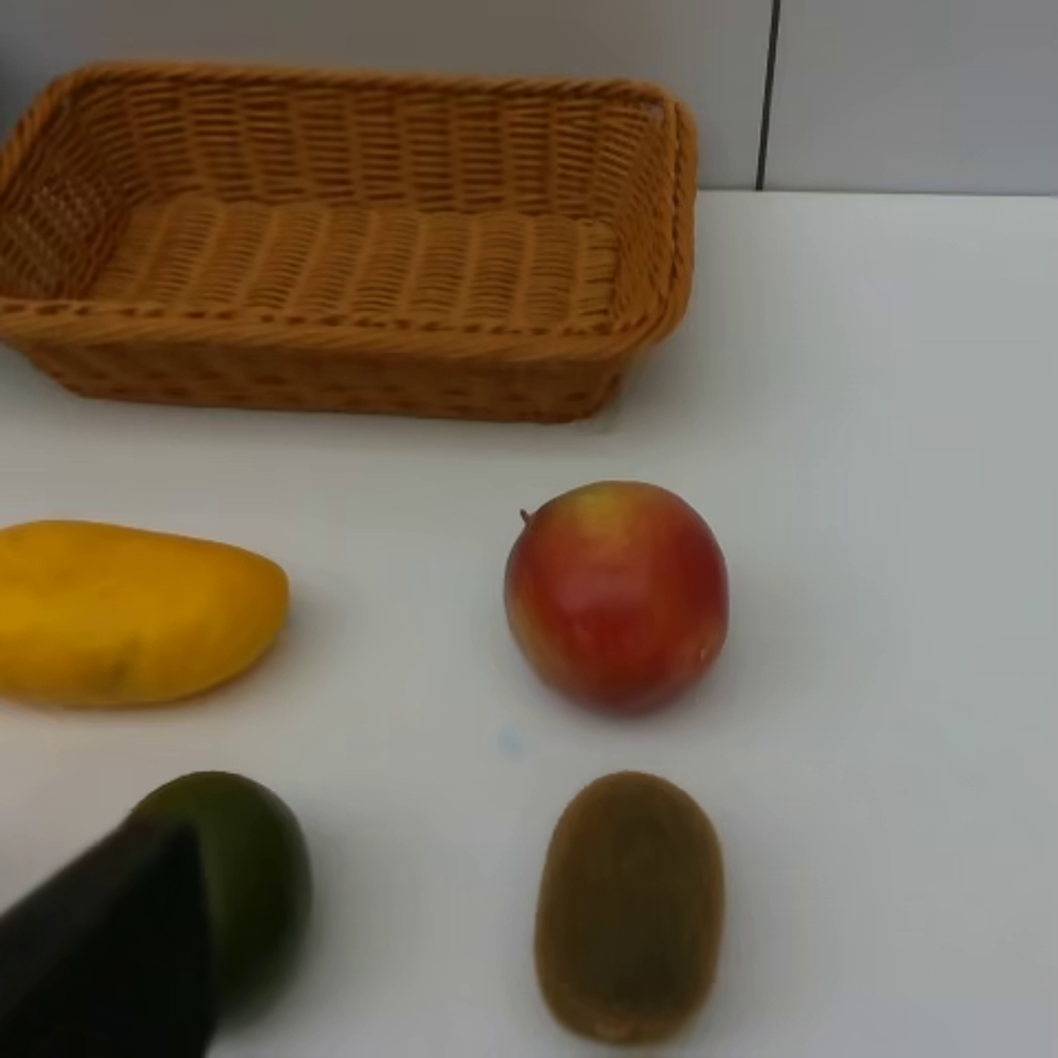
[request] How far off is the brown oval kiwi at pixel (629,904) from the green avocado at pixel (232,882)?
Options: 10.9 centimeters | 18.6 centimeters
[reply] 10.9 centimeters
[request] How wide is the round red pomegranate from the gripper's point of view?
Options: 7.3 centimeters | 1.6 centimeters | 3.4 centimeters | 0.7 centimeters
[reply] 7.3 centimeters
[request] depth of the brown oval kiwi
Options: 36.8 centimeters | 24.0 centimeters
[reply] 36.8 centimeters
